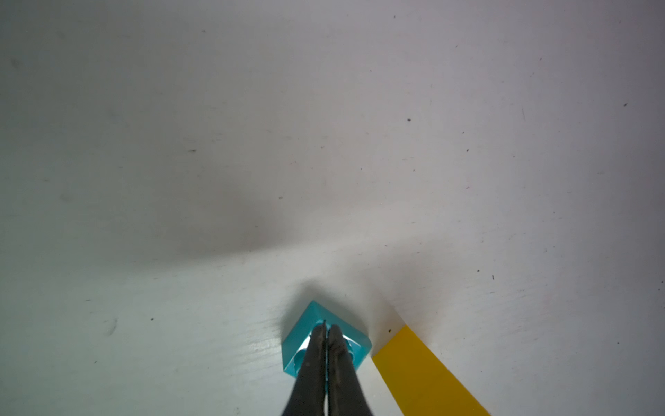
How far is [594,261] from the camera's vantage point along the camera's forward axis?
0.200 m

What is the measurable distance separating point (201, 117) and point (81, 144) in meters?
0.052

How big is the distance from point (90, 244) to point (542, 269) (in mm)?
295

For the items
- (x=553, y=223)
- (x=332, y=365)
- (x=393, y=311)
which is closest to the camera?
(x=332, y=365)

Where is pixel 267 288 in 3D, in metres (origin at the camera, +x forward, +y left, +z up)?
(0.134, 0.035, -0.045)

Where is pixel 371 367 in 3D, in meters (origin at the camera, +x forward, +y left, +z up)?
(0.156, -0.028, -0.102)

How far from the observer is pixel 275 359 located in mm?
140

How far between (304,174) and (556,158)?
19.3 cm

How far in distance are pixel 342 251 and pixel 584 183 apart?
0.208 metres

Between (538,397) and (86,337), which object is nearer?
(86,337)

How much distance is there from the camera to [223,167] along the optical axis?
121 mm

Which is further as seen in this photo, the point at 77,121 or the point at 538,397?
the point at 538,397

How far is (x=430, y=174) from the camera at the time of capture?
5.94 inches

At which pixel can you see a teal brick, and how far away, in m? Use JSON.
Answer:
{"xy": [298, 338], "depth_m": 0.132}

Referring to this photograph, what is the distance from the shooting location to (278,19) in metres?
0.121

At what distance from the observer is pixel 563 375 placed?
8.11 inches

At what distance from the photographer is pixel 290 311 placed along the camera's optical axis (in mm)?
139

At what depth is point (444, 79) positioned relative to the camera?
14.7 centimetres
